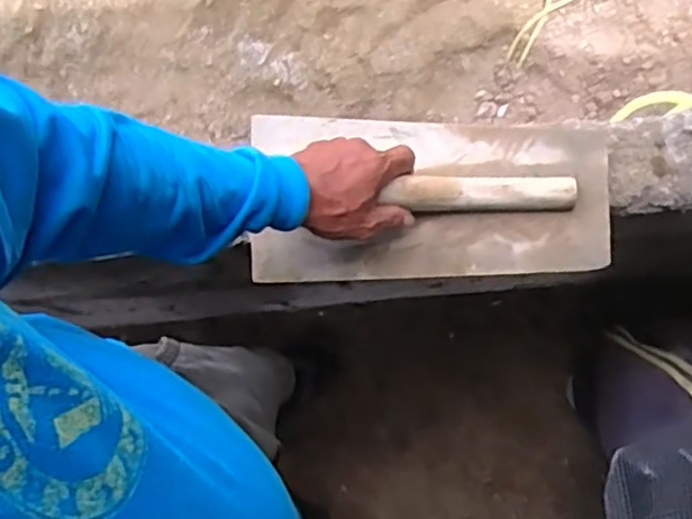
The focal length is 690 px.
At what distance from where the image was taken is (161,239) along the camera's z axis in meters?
0.48

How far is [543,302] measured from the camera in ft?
4.36

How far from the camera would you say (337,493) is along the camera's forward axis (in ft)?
4.39

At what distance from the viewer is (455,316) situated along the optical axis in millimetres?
1340

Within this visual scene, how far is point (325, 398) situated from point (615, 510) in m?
0.89

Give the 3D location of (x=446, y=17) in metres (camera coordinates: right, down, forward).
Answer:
(0.261, -0.623, 1.743)

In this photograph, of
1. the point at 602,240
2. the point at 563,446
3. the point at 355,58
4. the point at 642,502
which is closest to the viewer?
the point at 642,502

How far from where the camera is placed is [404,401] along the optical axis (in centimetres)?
134.8

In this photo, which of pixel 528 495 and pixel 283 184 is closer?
pixel 283 184

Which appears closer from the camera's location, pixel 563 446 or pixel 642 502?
pixel 642 502

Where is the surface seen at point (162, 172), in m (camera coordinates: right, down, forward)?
(-0.116, -0.056, 0.446)

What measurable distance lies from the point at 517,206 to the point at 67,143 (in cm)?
38.8

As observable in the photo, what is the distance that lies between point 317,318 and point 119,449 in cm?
107.5

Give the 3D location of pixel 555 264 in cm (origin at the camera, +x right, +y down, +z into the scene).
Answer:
(19.5, 0.5, 62.6)

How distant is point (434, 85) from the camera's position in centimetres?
169.9

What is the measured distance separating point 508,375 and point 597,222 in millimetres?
760

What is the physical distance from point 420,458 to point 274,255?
0.82 meters

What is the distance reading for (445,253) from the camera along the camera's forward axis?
24.99 inches

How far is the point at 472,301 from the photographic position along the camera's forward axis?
4.386 feet

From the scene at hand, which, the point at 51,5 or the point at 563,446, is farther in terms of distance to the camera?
the point at 51,5

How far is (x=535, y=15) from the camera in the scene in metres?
1.73

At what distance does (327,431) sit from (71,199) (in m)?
1.03

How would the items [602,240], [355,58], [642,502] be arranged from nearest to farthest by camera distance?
[642,502] < [602,240] < [355,58]
